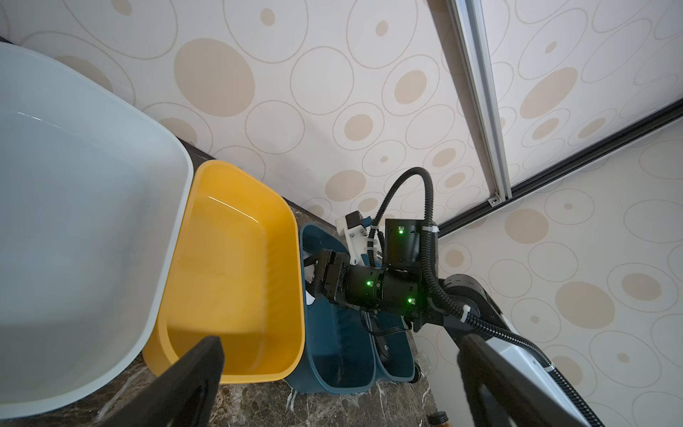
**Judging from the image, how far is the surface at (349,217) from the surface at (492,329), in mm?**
237 mm

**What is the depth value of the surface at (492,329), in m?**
0.256 m

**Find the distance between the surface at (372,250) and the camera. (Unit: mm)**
380 mm

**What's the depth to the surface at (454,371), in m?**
0.709 m

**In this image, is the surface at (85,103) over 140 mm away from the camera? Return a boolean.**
true

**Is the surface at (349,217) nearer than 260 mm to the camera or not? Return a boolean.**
false

